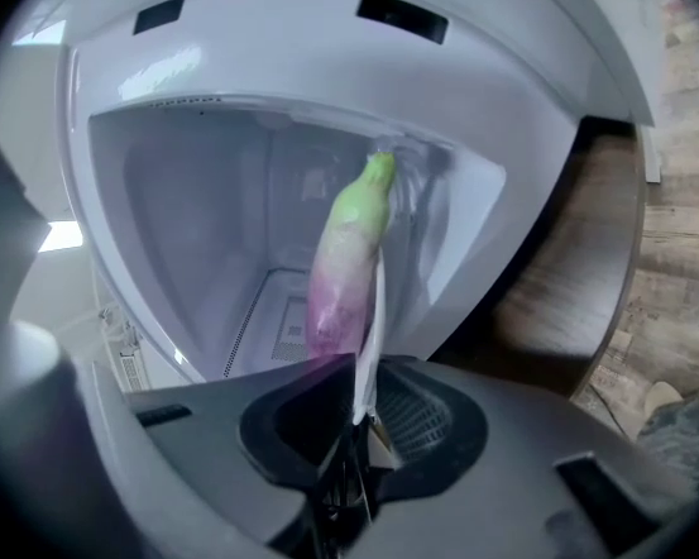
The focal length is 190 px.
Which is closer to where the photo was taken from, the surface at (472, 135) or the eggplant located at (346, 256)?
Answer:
the surface at (472, 135)
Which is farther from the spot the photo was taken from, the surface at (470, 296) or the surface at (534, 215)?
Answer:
the surface at (470, 296)
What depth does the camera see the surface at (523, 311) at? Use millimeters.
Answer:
roughly 80 millimeters
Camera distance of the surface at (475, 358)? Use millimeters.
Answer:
roughly 109 millimeters
